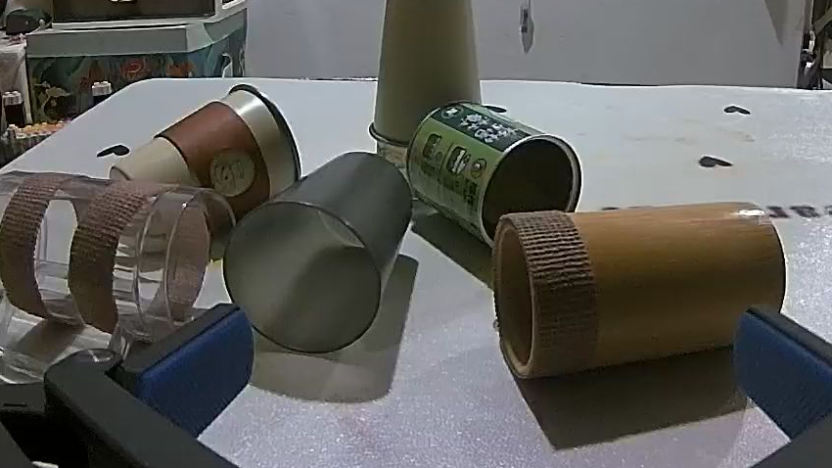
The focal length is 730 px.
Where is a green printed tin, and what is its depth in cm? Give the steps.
Position in the image: (476, 166)
Endpoints: (469, 230), (515, 121)
Span in the image = √((515 - 469)² + (230 - 121)²) = 118 px
Real span ≈ 6.5 cm
Distance from the camera = focal length × real span / span in the image = 730 × 6.5 / 118 = 40.2 cm
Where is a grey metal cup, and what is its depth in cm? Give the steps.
Position in the image: (307, 263)
Endpoints: (242, 220), (388, 272)
Span in the image = √((388 - 242)² + (272 - 220)²) = 155 px
Real span ≈ 6.8 cm
Distance from the camera = focal length × real span / span in the image = 730 × 6.8 / 155 = 32.0 cm
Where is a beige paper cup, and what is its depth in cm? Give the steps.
Position in the image: (427, 69)
Endpoints: (380, 56), (477, 67)
Span in the image = √((477 - 380)² + (67 - 56)²) = 98 px
Real span ≈ 6.4 cm
Distance from the camera = focal length × real span / span in the image = 730 × 6.4 / 98 = 47.7 cm
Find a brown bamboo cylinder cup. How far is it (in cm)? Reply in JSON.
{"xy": [623, 285], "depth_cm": 28.5}
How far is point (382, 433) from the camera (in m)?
0.270
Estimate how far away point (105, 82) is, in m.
1.069
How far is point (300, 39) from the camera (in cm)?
136.0
